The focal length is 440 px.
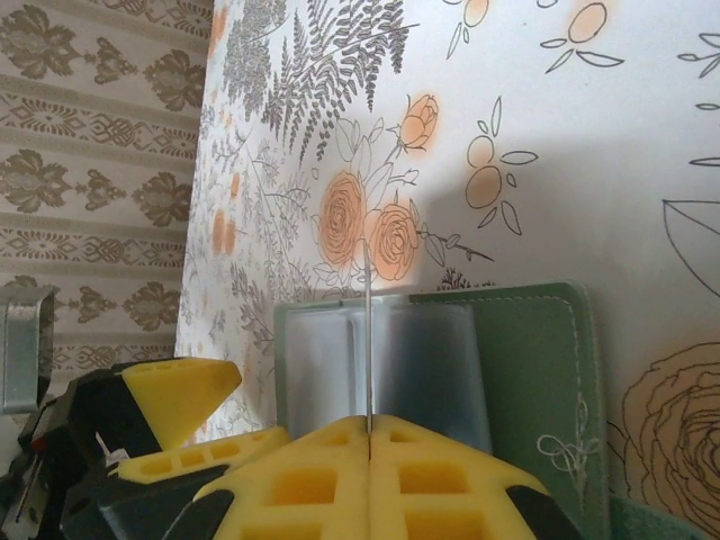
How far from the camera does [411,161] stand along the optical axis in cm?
14.5

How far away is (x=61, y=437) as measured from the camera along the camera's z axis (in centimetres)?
18.4

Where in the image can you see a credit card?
[368,339]

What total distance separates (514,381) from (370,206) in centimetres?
8.7

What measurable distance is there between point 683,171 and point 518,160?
3.7 cm

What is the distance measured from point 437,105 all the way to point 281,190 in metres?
0.13

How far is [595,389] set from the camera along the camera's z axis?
0.285 feet

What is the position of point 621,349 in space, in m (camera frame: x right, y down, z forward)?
(0.050, 0.015, 0.084)

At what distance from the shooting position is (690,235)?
0.07m

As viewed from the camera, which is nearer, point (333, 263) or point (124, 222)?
point (333, 263)

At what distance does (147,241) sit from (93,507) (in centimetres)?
47.0

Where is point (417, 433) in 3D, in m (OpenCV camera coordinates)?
(0.010, 0.030, 0.080)

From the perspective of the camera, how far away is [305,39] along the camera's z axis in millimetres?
230

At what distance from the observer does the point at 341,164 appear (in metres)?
0.19

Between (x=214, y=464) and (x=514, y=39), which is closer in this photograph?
(x=514, y=39)

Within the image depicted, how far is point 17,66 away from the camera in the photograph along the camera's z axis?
1.448ft

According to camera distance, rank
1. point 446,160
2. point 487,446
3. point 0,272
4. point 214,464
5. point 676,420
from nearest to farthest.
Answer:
point 676,420 → point 487,446 → point 446,160 → point 214,464 → point 0,272

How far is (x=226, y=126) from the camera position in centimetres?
36.6
